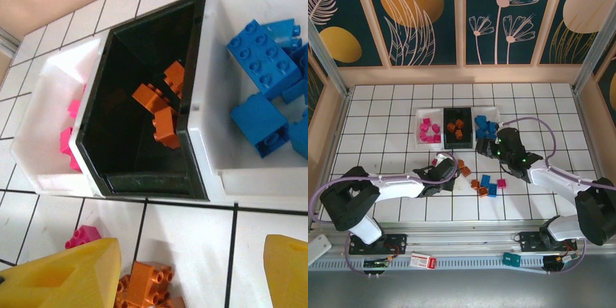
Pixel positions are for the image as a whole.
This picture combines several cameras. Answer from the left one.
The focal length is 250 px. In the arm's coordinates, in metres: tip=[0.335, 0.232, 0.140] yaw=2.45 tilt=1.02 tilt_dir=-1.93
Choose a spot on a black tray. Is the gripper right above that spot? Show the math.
Black tray: at (148, 183)
Going straight down, the gripper lands at: (270, 267)
Offset right in the image ≈ -0.088 m
Offset up in the image ≈ 0.073 m
Image right, in the arm's axes = (cos(yaw), sin(yaw)) = (cos(2.45), sin(2.45)) = (-0.770, 0.638)
Image up, in the arm's axes = (-sin(yaw), cos(yaw)) = (-0.638, -0.770)
Move = offset right · image right + offset up · image up = -0.088 · (-0.770, 0.638) + 0.073 · (-0.638, -0.770) = (0.021, -0.112) m
New position = tip + move = (0.335, 0.232) + (0.021, -0.112) = (0.356, 0.120) m
Distance to move = √(0.021² + (-0.112)²) = 0.114 m
Lined up (within 0.02 m)? 0.114 ≥ 0.02, so no
